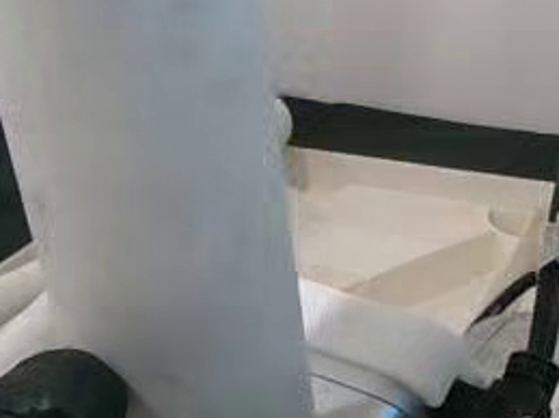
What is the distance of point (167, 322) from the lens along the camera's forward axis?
0.304ft

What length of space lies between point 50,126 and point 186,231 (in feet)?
0.055

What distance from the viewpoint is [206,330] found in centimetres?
9.4

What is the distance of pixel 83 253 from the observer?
0.302 ft

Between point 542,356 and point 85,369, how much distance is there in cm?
10.4

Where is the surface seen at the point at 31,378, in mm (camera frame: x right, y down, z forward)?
(-24, 16, 84)

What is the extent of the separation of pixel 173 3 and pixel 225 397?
0.139 ft

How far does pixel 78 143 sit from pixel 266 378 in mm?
33

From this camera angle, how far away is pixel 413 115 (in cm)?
78.6

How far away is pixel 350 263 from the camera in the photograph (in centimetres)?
57.3

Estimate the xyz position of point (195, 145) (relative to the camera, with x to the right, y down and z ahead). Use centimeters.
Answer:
(-0.8, -0.6, 8.8)

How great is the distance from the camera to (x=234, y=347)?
0.096m

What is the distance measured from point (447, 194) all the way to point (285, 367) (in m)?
0.558

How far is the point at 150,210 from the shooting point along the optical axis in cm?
8.8

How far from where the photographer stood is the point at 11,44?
8.8cm

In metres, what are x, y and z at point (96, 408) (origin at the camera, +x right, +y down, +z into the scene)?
(-0.017, 0.019, 0.084)

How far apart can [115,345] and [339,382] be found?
67 mm

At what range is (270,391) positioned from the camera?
100mm
